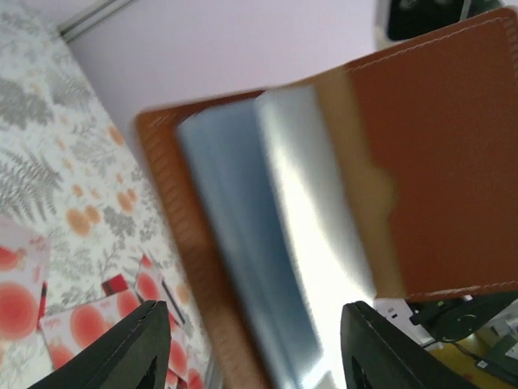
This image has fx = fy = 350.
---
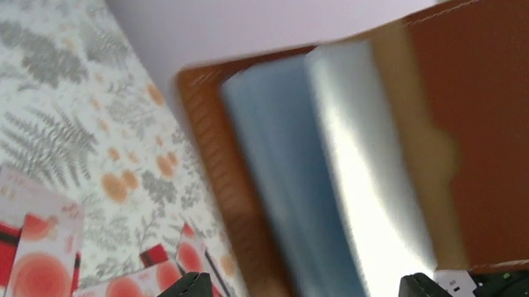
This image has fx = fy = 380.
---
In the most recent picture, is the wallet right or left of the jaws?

right

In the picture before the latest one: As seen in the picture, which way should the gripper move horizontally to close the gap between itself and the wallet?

right

